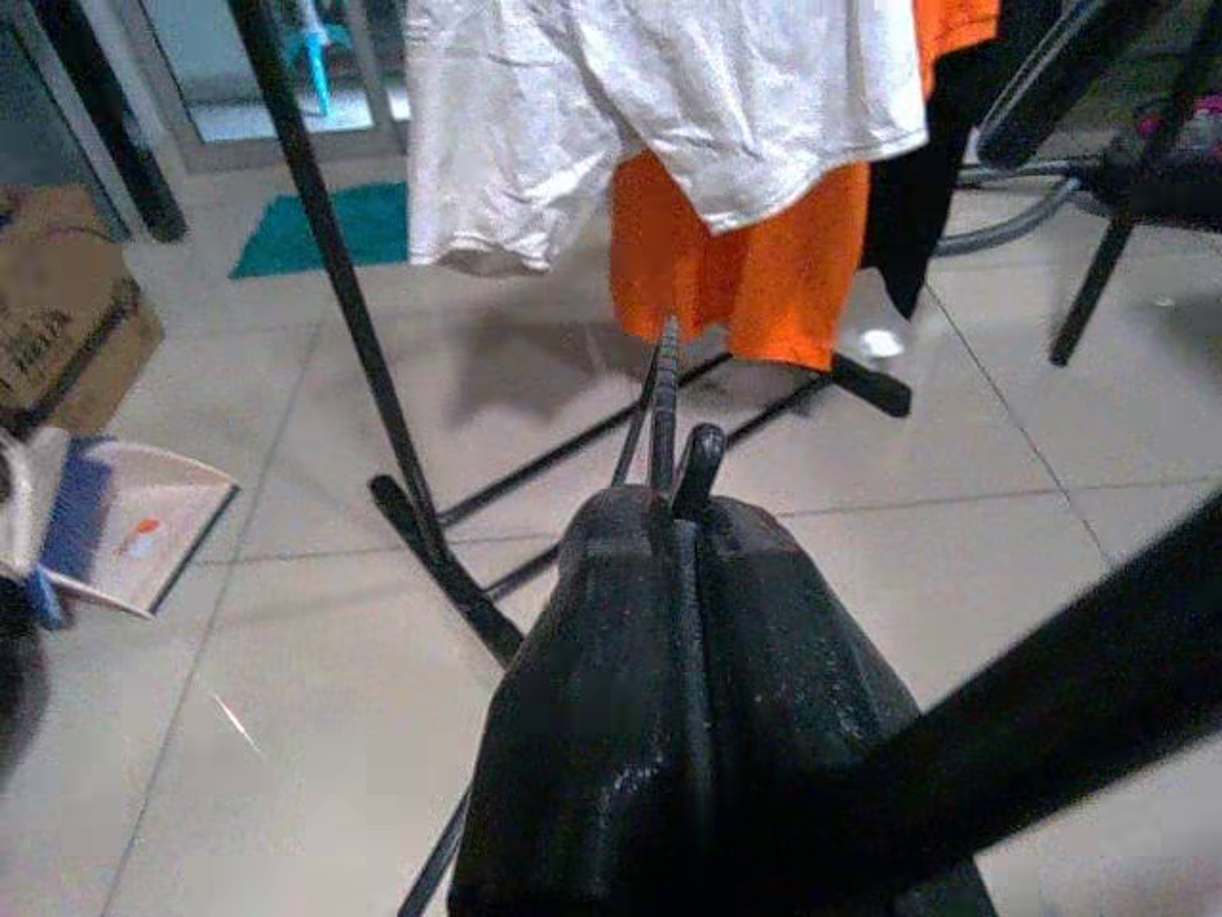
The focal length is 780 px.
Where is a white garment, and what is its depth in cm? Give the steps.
Pixel: (753, 96)
Edges: (409, 136), (925, 136)
Span in pixels = 925 - 409 = 516 px
Physical span ≈ 47.5 cm
Distance from the camera = focal length × physical span / span in pixels = 780 × 47.5 / 516 = 71.8 cm
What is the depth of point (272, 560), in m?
0.984
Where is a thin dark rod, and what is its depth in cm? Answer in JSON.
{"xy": [277, 86], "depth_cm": 55.7}
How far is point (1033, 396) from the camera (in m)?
1.160
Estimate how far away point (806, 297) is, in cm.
92.0
